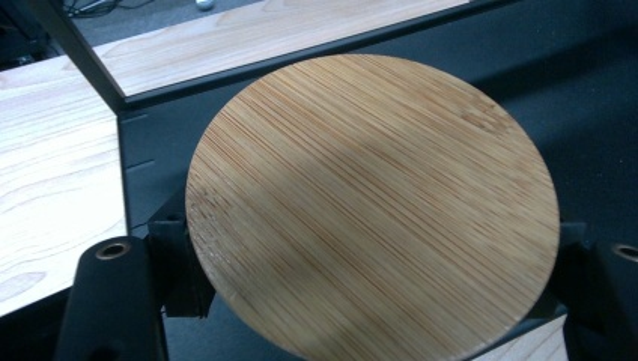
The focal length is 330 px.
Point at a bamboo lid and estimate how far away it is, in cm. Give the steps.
Position in the image: (373, 211)
Opposite edges: (187, 207), (555, 207)
Apparent span = 555 - 187 = 368 px
Real span: about 8.1 cm
Distance = focal length * real span / apparent span = 330 * 8.1 / 368 = 7.3 cm
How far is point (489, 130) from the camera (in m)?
0.078
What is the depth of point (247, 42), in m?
0.327
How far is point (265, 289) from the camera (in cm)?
6.4
